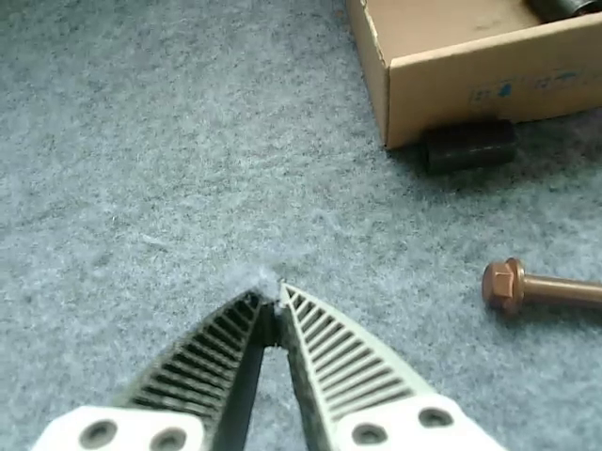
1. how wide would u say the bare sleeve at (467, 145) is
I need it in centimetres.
It's about 1.8cm across.
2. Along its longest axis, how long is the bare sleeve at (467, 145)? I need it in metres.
Looks like 0.035m.
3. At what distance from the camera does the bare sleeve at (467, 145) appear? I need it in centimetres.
17.2cm, roughly.
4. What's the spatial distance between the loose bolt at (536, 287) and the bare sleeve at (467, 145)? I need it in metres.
Somewhere around 0.061m.
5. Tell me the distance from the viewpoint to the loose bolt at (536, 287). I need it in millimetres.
Looks like 148mm.
